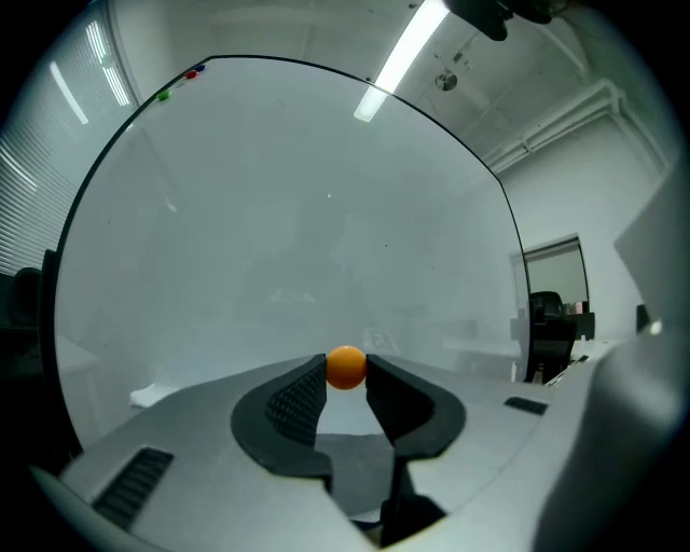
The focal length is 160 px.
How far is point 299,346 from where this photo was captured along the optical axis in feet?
0.442

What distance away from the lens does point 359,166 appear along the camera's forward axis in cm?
19.9

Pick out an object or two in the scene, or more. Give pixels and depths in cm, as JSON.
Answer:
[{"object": "orange magnet", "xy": [346, 367], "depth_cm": 9.8}]

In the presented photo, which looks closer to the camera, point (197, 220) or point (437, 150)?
point (197, 220)

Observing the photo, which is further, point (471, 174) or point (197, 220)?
point (471, 174)

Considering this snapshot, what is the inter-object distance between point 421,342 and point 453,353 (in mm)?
80

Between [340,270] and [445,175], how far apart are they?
1.124 feet

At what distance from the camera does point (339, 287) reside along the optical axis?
156 millimetres

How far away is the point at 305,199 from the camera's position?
6.36 inches

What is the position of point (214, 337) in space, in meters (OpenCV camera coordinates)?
(-0.111, 0.052, 0.111)

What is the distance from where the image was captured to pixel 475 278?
259 millimetres

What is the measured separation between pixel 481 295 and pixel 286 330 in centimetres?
33.9

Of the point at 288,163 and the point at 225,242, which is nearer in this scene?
the point at 225,242

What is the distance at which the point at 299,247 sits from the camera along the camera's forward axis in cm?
15.0

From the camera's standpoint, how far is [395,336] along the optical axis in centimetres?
17.2

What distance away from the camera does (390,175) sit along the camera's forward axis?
0.718 ft

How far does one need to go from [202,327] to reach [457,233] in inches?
14.96

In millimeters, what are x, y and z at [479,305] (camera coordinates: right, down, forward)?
(250, 55, 251)
